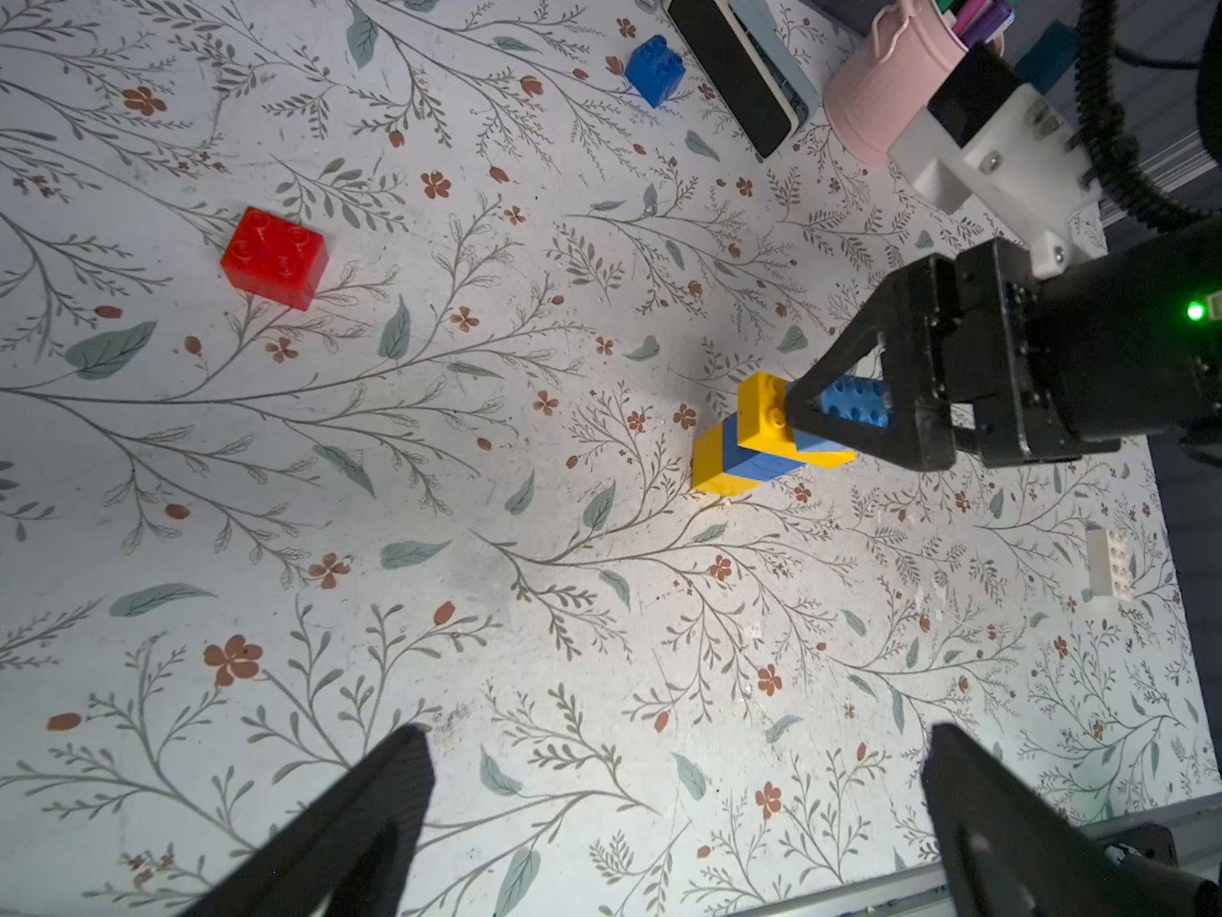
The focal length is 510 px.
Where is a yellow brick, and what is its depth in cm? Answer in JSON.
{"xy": [707, 479], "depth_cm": 32.0}
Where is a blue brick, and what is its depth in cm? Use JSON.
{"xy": [855, 399], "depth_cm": 21.5}
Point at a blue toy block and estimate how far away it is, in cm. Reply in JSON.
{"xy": [656, 68], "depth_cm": 37.5}
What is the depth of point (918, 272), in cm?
17.5
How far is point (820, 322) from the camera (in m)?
0.423
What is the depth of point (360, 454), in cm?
25.6
